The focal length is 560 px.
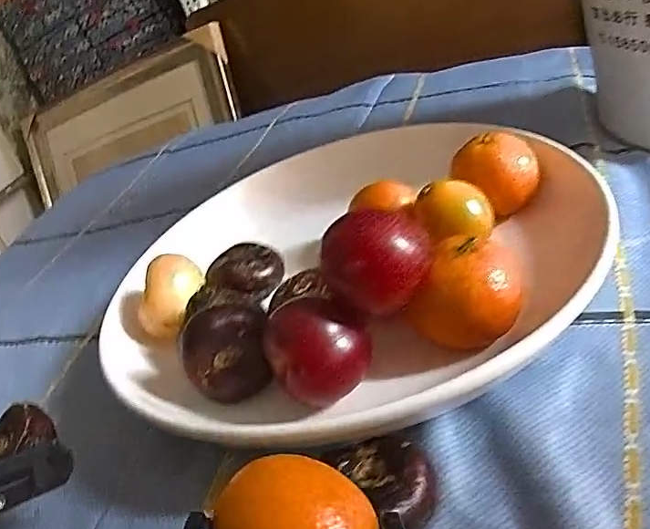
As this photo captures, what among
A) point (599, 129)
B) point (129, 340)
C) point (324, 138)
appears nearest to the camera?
point (129, 340)

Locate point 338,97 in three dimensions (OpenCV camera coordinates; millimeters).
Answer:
(16, -185, 598)

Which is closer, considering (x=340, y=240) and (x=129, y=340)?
(x=340, y=240)

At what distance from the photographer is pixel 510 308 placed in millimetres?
198

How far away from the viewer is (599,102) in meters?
0.366

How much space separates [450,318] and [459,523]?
7.3 cm

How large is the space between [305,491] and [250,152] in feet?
1.559

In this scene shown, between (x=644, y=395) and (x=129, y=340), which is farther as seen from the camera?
(x=129, y=340)

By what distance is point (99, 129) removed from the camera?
4.359 feet

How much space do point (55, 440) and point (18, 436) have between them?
1.5 cm

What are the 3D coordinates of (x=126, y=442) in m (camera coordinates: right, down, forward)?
(-0.095, 0.082, 0.245)

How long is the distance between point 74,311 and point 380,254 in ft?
0.946

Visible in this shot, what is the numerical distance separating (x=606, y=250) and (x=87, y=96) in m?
1.390

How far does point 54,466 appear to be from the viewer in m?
0.180

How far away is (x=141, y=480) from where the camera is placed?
221mm

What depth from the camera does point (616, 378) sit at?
188 millimetres

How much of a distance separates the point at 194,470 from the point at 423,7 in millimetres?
1063

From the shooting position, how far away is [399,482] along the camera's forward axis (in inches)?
6.34

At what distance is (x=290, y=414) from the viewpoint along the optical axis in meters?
0.212

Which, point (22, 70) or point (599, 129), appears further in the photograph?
point (22, 70)

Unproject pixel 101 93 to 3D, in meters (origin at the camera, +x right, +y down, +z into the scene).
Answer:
(-0.543, -0.451, 1.291)

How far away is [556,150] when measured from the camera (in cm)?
27.8

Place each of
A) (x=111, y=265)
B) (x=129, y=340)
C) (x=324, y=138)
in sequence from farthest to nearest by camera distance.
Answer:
(x=324, y=138), (x=111, y=265), (x=129, y=340)
